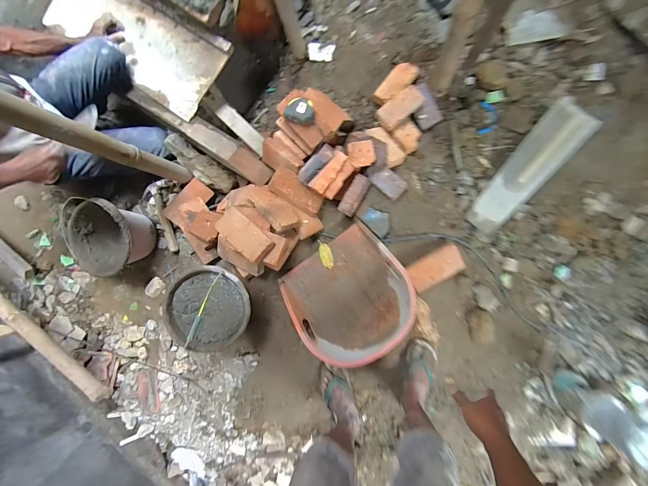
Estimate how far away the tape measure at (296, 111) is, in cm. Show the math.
Edge pixels: (282, 114), (315, 114)
Physical size ≈ 11.0 cm
Size in pixels = 315 - 282 = 33 px
Focal length ≈ 310 px
Distance = focal length · physical size / size in pixels = 310 · 11.0 / 33 = 103.3 cm
